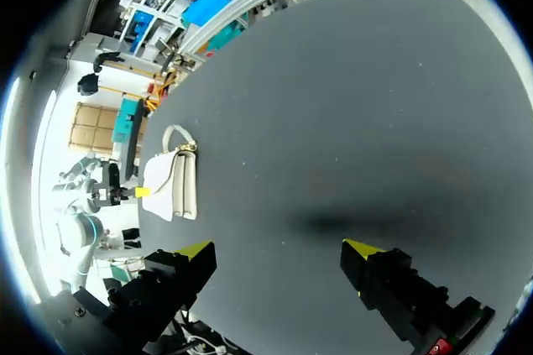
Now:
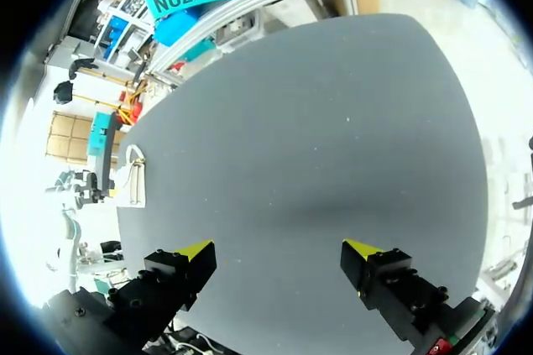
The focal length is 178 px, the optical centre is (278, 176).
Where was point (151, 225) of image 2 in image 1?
hidden
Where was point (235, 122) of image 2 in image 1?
[285, 73]
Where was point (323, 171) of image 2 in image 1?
[402, 119]
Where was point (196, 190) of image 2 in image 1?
[232, 153]
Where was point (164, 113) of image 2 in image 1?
[197, 81]
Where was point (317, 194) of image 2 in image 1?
[397, 146]
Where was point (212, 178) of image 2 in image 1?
[254, 136]
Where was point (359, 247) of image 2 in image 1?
on the gripper
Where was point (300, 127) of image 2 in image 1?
[367, 72]
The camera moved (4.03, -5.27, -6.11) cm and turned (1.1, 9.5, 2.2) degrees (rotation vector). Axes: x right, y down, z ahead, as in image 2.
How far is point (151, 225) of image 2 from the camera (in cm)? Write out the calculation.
In image 1: hidden, so can't triangulate
Depth by eye: about 39.5 cm
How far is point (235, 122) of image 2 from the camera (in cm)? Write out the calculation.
In image 1: (285, 73)
Lens distortion: too large to triangulate
Depth by eye: about 28.8 cm
